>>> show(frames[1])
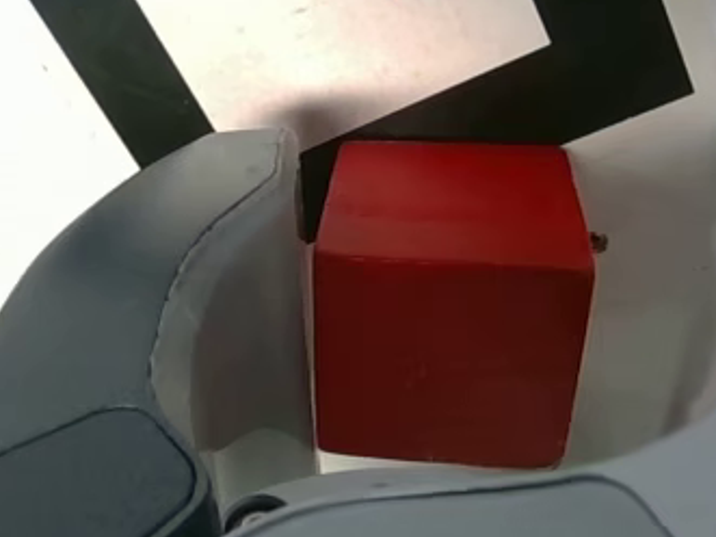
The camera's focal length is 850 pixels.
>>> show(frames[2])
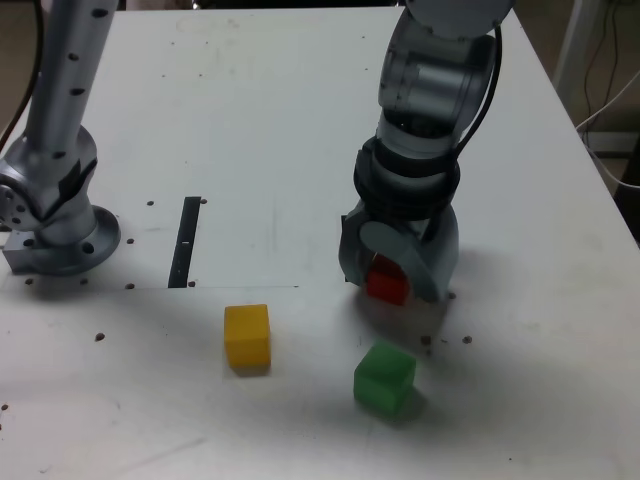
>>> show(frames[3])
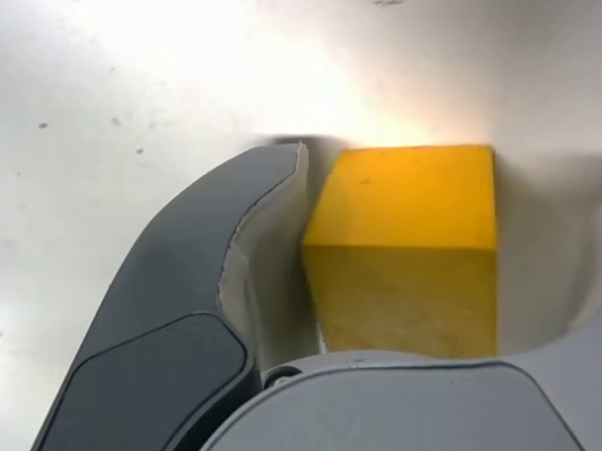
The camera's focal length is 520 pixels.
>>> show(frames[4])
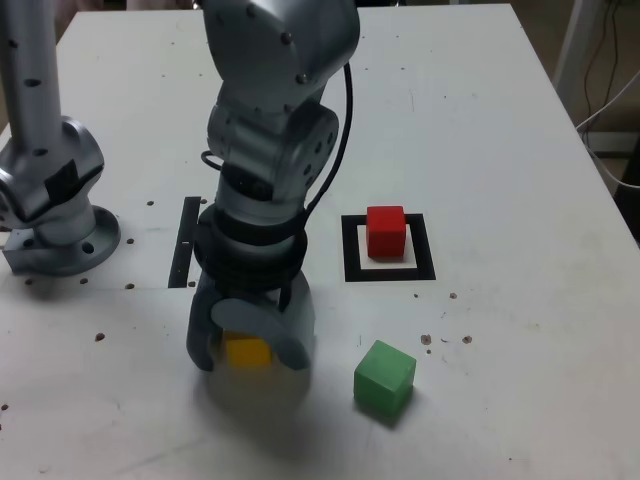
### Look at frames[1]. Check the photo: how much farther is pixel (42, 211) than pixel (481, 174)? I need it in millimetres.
Just about 28 millimetres.

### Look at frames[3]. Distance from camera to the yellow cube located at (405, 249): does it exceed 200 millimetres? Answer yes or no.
no

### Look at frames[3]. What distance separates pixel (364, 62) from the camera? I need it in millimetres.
Depth: 121 millimetres.

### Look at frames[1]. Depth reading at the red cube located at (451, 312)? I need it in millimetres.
The camera is 123 millimetres from the red cube located at (451, 312).

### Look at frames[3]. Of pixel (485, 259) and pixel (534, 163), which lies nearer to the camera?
Pixel (485, 259) is nearer.

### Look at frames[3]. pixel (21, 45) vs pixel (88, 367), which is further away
Looks like pixel (21, 45).

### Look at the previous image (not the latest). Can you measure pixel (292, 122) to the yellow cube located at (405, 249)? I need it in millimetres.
The distance is about 51 millimetres.

